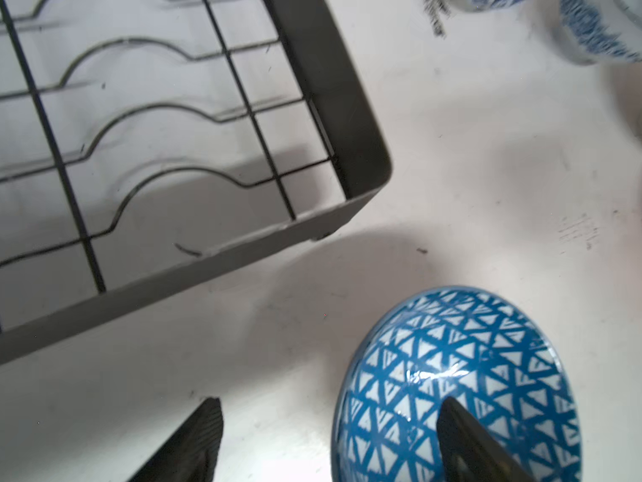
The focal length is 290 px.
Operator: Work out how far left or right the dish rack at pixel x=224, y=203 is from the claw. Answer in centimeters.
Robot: For the dish rack: 5.7 centimeters left.
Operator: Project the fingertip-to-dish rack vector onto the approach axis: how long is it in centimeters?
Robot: Something like 9.4 centimeters.
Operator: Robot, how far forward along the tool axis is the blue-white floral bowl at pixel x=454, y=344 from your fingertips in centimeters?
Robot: About 5.8 centimeters along the axis.
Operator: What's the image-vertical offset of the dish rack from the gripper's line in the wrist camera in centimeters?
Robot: Jog 3.6 centimeters up.
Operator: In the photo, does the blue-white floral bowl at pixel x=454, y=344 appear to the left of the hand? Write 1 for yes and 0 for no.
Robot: 0
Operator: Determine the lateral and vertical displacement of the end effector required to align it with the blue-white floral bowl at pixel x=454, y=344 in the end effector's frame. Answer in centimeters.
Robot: The gripper should go 7.2 centimeters right and 2.9 centimeters down.
